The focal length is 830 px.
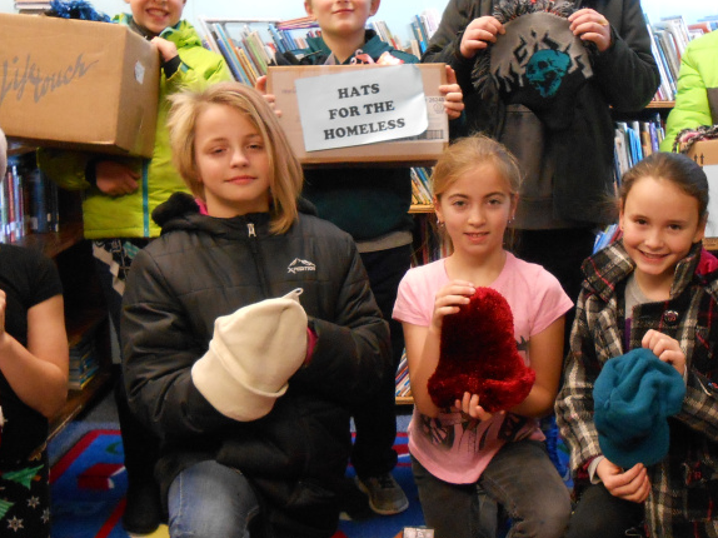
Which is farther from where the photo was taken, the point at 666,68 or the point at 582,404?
the point at 666,68

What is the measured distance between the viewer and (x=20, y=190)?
288cm

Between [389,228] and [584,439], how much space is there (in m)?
0.79

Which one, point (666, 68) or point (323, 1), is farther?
point (666, 68)

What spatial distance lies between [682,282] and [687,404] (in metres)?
0.24

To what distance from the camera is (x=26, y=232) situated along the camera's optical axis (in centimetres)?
295

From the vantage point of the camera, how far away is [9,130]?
6.43ft

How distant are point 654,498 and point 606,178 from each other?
796mm

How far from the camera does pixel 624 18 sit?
2010mm

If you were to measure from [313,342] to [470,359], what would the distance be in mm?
296

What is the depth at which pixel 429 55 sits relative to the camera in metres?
2.11

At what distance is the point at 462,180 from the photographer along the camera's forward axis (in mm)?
1657

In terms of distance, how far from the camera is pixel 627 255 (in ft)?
5.35

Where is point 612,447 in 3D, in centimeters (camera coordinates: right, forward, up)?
(45, 146, -32)

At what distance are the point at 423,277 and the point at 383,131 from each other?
15.4 inches

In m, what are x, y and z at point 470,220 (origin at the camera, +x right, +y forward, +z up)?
(0.23, 1.66, 0.10)

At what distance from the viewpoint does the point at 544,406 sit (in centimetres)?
168

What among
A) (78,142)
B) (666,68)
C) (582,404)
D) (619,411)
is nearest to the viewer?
(619,411)

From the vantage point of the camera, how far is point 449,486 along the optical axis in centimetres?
170

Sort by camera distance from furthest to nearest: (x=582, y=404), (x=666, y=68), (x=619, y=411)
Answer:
(x=666, y=68) > (x=582, y=404) > (x=619, y=411)

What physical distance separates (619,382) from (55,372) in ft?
3.66

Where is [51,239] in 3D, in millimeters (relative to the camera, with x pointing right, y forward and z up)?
(-1035, 2884, 97)
